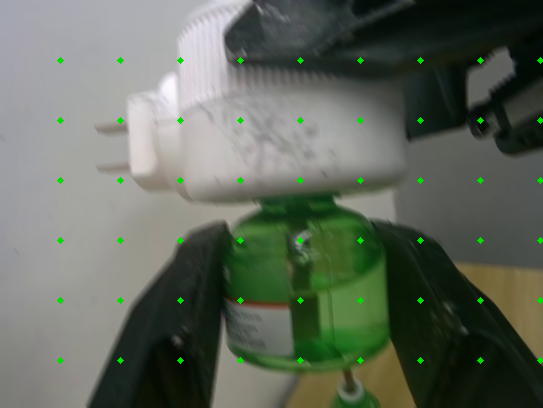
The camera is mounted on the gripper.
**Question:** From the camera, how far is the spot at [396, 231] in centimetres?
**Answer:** 8.1 centimeters

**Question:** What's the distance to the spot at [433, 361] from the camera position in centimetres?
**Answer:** 6.3 centimeters

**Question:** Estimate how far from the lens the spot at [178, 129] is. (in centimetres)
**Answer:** 8.3 centimeters

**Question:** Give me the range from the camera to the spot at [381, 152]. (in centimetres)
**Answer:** 6.8 centimeters

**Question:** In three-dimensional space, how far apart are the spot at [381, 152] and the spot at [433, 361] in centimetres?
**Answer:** 4.1 centimeters

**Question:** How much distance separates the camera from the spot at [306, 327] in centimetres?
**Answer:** 7.3 centimeters

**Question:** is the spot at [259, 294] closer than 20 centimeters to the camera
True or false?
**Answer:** True

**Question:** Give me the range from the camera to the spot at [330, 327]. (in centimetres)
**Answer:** 7.3 centimeters

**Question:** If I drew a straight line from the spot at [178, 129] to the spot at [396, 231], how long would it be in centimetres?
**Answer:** 5.9 centimeters

